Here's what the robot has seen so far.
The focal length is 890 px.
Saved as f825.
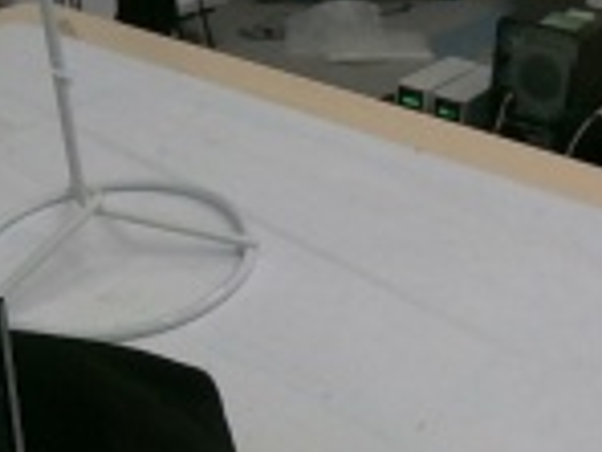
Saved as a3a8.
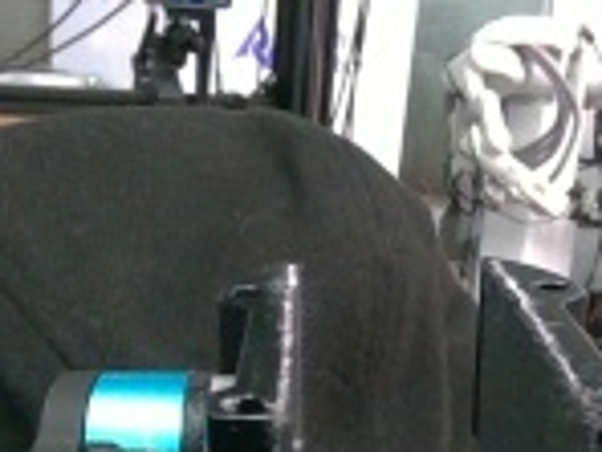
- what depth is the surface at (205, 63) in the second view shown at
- ~134.7 centimetres
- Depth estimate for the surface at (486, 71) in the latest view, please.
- ~284.1 centimetres
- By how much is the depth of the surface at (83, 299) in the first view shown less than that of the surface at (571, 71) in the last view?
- 253.7 centimetres
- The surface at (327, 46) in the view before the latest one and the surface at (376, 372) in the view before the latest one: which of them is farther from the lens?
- the surface at (327, 46) in the view before the latest one
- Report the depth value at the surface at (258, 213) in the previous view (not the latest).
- ~45.4 centimetres
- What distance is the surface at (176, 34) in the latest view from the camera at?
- ~130.5 centimetres
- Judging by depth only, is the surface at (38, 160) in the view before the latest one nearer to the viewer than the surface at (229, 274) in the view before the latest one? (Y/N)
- N
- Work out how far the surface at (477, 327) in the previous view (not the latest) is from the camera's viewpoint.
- ~37.0 centimetres
